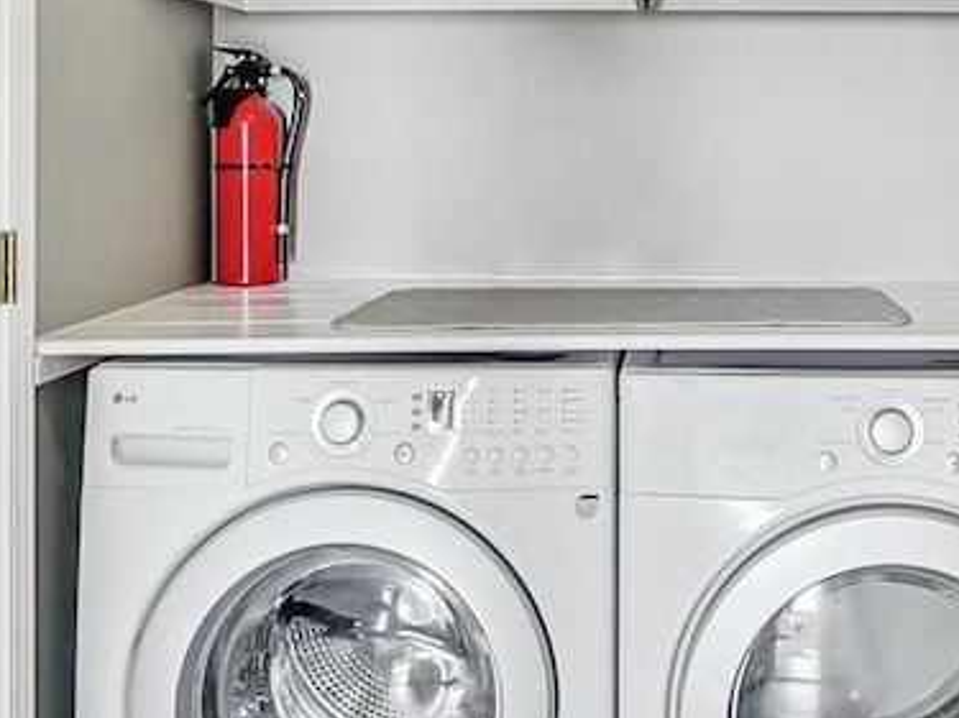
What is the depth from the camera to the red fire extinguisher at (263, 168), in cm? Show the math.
Edge pixels: (256, 51), (256, 288)
Real size across the line of sight: about 37.5 cm
Size in pixels = 288 - 51 = 237 px
Focal length: about 1430 px
Distance = focal length * real size / size in pixels = 1430 * 37.5 / 237 = 226.3 cm
